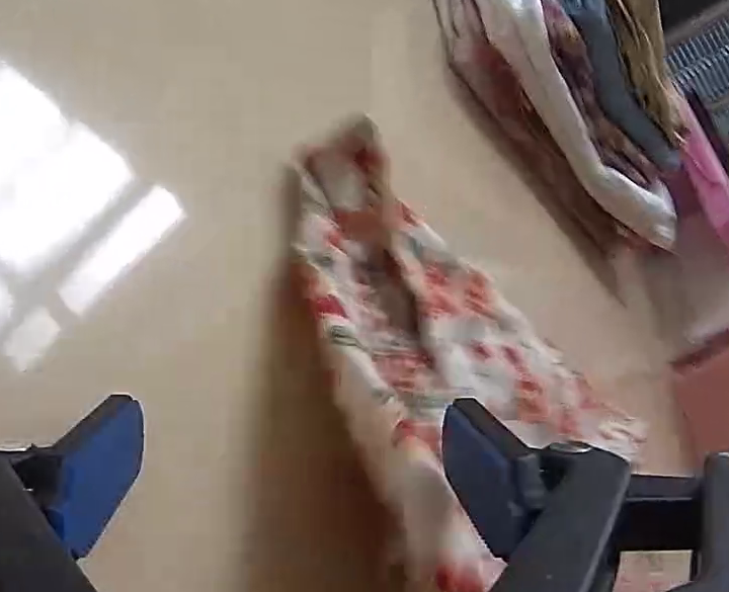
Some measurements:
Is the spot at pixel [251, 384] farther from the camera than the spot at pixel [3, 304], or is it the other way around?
spot at pixel [251, 384]
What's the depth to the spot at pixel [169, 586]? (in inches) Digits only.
6.1
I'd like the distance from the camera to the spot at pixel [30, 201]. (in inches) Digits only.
6.5
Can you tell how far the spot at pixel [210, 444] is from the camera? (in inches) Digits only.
7.2
